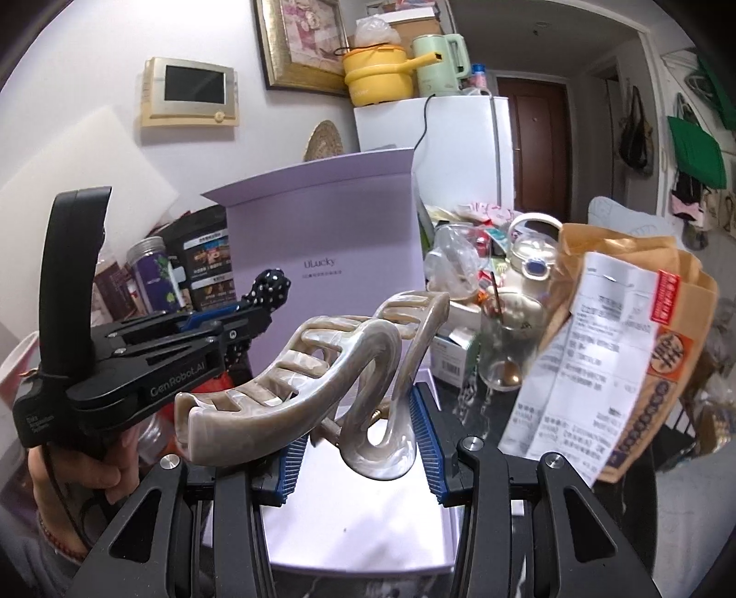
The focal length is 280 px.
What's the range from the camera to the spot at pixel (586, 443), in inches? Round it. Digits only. 6
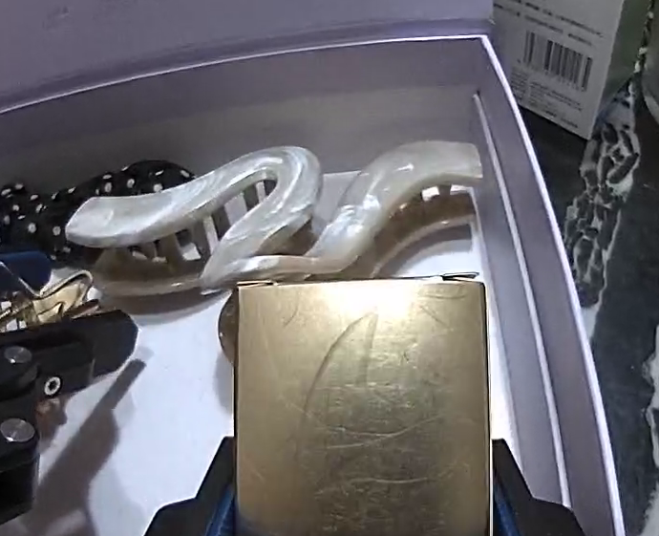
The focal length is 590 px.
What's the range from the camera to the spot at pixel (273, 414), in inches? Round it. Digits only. 4
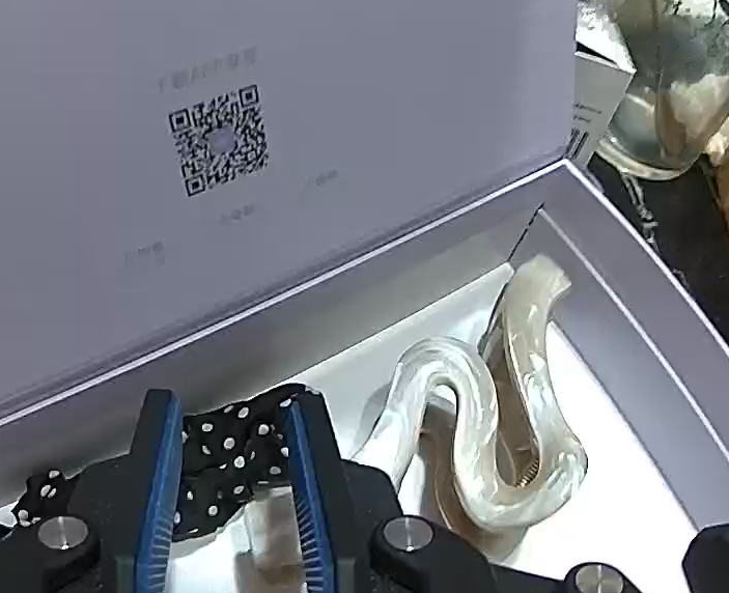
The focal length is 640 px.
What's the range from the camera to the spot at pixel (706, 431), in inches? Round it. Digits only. 7
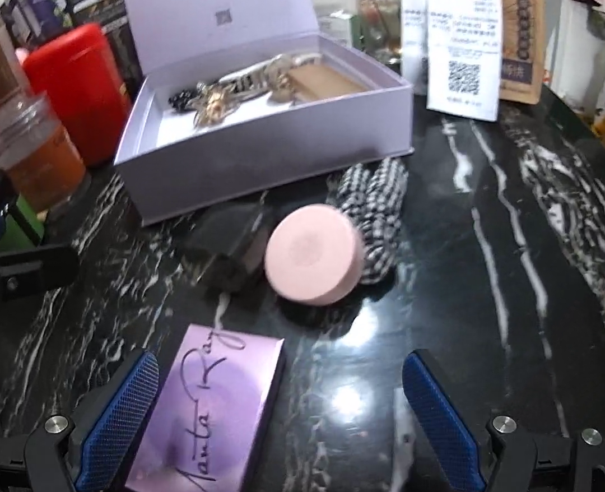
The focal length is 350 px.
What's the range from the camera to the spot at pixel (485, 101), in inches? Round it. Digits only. 11
